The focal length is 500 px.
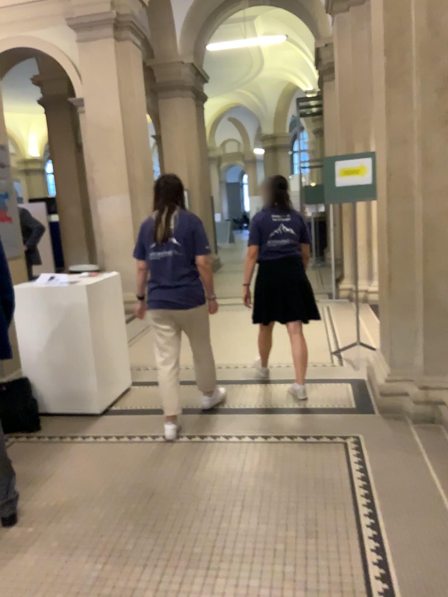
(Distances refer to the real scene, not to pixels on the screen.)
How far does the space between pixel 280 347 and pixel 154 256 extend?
2101 mm

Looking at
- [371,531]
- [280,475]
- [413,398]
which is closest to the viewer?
[371,531]

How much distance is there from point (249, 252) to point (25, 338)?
5.83 feet

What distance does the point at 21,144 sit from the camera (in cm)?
418

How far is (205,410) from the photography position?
3.59m

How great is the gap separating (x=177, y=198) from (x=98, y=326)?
114cm

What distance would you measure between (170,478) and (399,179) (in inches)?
89.8

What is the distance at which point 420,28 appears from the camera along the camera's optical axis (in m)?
2.96

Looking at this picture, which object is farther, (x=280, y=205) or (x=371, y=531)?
(x=280, y=205)

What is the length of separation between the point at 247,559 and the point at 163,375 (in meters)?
1.41

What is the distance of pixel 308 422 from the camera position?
3.31 meters

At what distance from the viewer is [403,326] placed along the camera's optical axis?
336 centimetres

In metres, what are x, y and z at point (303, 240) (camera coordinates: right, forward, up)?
(0.62, 3.87, 0.40)

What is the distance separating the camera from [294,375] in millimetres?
4129

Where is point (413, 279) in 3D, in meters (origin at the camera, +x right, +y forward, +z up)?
(1.23, 3.26, 0.08)

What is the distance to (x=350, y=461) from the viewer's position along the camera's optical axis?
9.09 ft

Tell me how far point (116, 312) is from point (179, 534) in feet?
6.42

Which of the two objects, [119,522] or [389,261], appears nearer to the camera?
[119,522]

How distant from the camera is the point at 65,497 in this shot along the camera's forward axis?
263cm

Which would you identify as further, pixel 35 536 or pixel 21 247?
pixel 21 247

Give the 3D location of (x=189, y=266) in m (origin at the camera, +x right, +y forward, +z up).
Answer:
(-0.22, 3.22, 0.17)

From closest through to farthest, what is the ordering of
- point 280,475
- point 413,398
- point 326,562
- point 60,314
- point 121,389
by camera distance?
point 326,562
point 280,475
point 413,398
point 60,314
point 121,389

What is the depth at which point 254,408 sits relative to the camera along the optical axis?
3.63 metres
